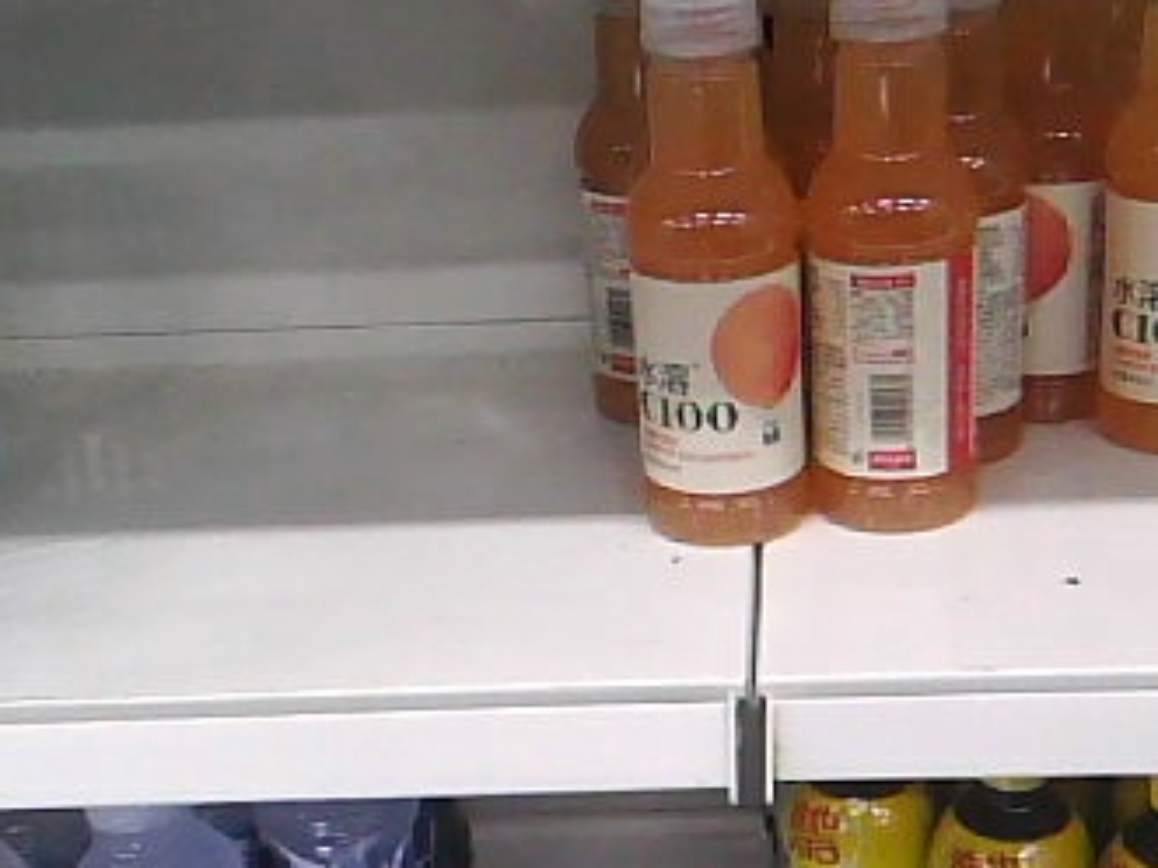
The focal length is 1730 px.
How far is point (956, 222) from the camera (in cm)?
61.2
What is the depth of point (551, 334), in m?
0.861
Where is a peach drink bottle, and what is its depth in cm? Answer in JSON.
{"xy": [893, 208], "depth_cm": 60.5}
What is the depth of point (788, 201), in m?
0.617
